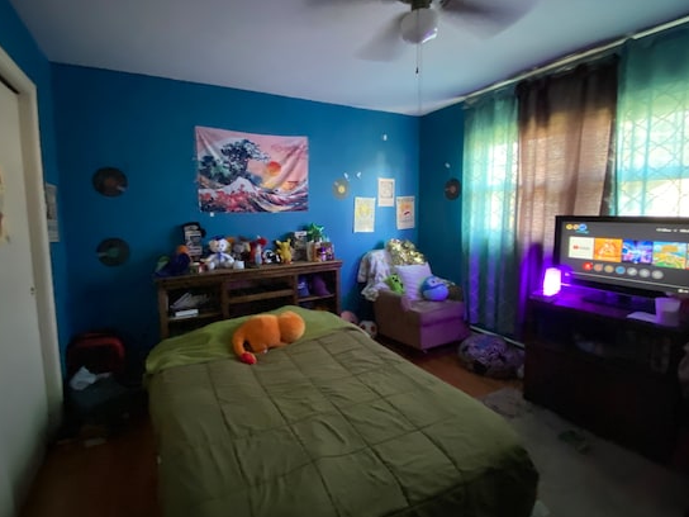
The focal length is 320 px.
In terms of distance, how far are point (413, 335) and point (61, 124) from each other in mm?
3262

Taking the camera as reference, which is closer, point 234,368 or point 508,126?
point 234,368

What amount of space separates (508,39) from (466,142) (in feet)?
3.86

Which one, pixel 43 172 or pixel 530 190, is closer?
pixel 43 172

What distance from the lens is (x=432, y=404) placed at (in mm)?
1434

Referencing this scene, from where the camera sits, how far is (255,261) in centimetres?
286

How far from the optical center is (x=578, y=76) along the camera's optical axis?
2.34 m

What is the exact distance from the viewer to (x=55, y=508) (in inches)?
60.9

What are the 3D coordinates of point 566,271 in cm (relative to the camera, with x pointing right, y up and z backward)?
(161, -9, -244)

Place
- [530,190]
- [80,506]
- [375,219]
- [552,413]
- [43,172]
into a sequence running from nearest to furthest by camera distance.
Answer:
[80,506] < [43,172] < [552,413] < [530,190] < [375,219]

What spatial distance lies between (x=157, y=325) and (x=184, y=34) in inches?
85.2

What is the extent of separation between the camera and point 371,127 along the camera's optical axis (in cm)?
353

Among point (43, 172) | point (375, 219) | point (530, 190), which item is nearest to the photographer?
point (43, 172)

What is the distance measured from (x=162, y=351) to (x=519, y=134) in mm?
3163

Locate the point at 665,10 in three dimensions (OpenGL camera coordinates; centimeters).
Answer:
(180, 140, -182)

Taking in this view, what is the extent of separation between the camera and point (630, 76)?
2.15m

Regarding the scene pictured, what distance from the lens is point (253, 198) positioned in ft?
9.64

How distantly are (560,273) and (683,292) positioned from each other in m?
0.62

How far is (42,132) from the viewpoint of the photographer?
1.97 metres

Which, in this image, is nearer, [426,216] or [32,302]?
[32,302]

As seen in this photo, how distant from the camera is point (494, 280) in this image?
10.3 ft

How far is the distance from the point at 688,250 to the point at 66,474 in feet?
11.9

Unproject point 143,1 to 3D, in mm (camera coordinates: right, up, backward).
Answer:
(-1032, 1318, -1548)
